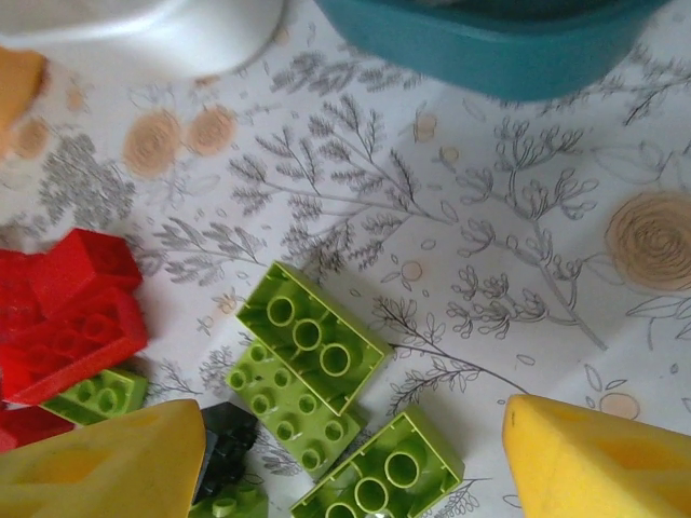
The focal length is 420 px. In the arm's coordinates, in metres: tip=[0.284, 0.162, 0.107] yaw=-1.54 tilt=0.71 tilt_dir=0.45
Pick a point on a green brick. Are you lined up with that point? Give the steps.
Green brick: pixel (327, 348)
Going straight down, the gripper lands at: (425, 382)
Error right in the picture ≈ -0.035 m
Error up in the picture ≈ 0.016 m
Picture right, in the arm's axes = (cos(yaw), sin(yaw)) = (cos(-1.54), sin(-1.54)) = (0.031, -1.000)
Picture up, in the arm's axes = (-sin(yaw), cos(yaw)) = (1.000, 0.031)
Move = error right × picture right + error up × picture up = -0.035 × (0.031, -1.000) + 0.016 × (1.000, 0.031) = (0.015, 0.035) m
Goal = tip + move = (0.284, 0.162) + (0.015, 0.035) = (0.299, 0.197) m
Distance to move = √(0.015² + 0.035²) = 0.038 m
Lined up (within 0.02 m)? 0.038 ≥ 0.02, so no
